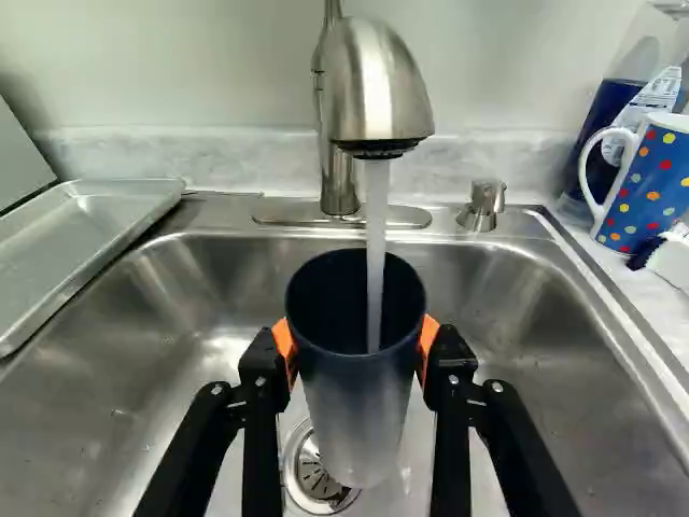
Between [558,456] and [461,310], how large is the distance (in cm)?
18.9

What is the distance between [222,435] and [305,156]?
0.386 metres

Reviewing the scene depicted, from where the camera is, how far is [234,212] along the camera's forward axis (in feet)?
1.269

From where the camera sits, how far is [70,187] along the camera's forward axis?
0.415 m

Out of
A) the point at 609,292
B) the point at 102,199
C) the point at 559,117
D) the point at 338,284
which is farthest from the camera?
the point at 102,199

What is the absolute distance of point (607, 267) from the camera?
293 mm

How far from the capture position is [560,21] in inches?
11.47

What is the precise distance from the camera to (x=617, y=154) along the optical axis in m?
0.287

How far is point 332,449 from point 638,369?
0.258m

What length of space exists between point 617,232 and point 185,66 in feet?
1.994

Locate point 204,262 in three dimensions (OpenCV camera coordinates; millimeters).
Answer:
(-225, -15, 375)

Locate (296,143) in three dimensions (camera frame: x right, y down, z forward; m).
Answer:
(-0.093, -0.198, 0.391)

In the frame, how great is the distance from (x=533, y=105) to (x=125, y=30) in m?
0.567

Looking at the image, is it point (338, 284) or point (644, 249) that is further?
point (644, 249)

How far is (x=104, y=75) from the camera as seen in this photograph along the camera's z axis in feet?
1.178

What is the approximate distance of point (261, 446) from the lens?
95 mm

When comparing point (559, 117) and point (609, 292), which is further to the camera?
point (559, 117)

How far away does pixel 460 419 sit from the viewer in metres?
0.105

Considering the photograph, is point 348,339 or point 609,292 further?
point 609,292

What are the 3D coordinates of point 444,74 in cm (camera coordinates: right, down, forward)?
(11.8, -26.7, 34.0)

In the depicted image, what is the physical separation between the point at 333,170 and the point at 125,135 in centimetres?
36.5

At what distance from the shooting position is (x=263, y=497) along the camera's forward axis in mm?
80

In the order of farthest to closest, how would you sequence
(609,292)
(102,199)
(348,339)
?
1. (102,199)
2. (609,292)
3. (348,339)
